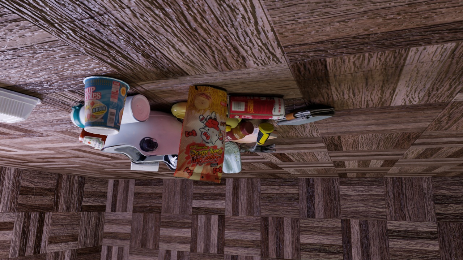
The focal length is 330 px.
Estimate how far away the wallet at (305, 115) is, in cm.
88.7
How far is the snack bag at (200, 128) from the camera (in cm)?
74.3
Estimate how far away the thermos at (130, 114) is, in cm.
84.2
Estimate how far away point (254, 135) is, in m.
1.152
